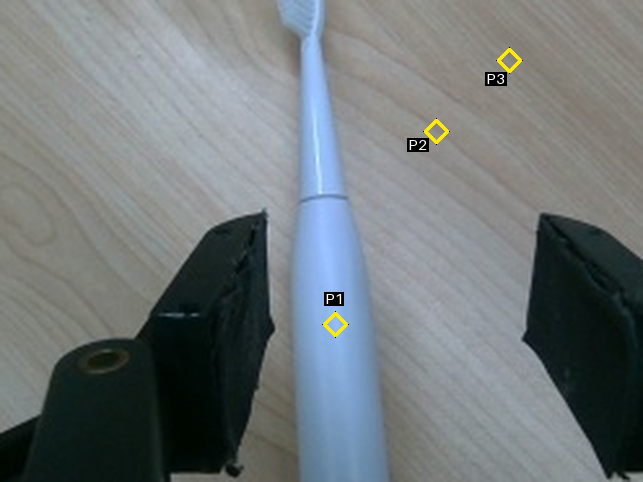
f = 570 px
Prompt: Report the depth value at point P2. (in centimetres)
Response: 19.3cm.

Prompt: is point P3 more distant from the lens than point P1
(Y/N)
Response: Y.

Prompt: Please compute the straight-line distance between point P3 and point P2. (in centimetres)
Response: 3.9cm.

